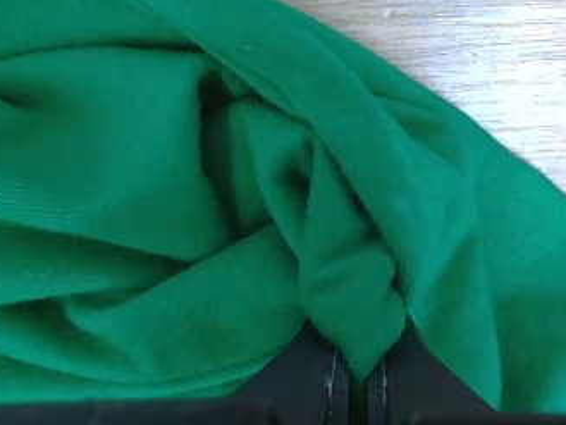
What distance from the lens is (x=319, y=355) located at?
10.5 cm

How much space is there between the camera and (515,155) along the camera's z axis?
15.7cm

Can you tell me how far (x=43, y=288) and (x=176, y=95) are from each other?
55 mm

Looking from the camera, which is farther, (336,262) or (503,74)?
(503,74)

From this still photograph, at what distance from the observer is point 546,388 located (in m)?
0.17

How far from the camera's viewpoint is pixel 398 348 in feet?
0.35

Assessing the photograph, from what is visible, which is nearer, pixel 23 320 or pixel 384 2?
pixel 384 2

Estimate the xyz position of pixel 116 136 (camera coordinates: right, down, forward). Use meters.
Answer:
(-0.037, -0.017, 0.159)

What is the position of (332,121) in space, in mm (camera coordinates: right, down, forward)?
(11, -19, 142)

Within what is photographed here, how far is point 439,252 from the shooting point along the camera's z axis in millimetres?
154

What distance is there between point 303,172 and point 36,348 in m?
0.08

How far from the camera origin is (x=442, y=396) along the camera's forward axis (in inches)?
3.38

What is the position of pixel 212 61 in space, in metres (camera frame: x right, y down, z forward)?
(-0.015, -0.034, 0.154)

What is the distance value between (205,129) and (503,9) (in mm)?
75

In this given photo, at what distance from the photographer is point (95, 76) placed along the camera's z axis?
0.16 metres

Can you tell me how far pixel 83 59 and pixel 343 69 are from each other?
0.06 metres

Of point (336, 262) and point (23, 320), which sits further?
point (23, 320)

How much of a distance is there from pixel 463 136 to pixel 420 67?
19mm

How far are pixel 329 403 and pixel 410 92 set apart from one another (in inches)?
3.35

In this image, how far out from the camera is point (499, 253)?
167 mm

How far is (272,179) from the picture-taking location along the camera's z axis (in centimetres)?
15.1
